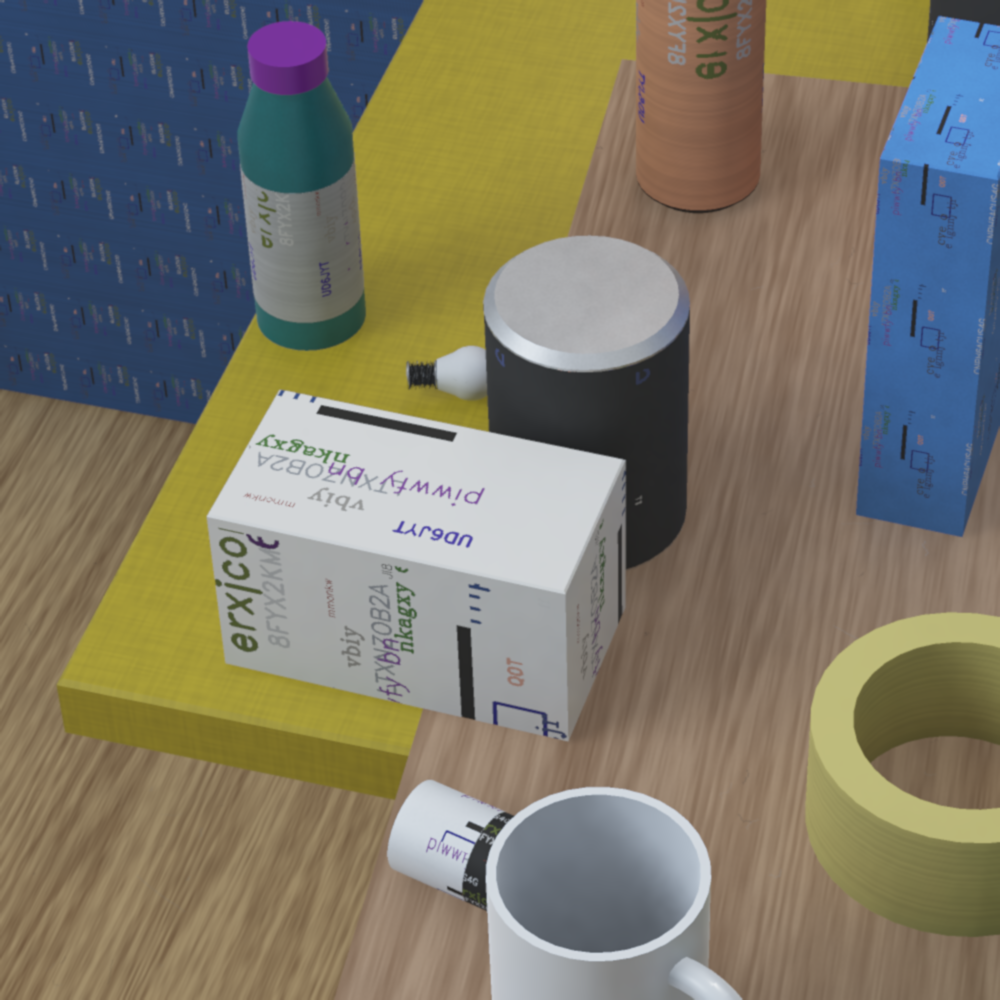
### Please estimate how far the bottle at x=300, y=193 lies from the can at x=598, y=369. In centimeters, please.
18.0

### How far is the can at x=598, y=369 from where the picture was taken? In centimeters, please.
110.6

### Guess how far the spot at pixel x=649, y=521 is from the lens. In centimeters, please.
116.6

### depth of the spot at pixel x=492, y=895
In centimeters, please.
95.0

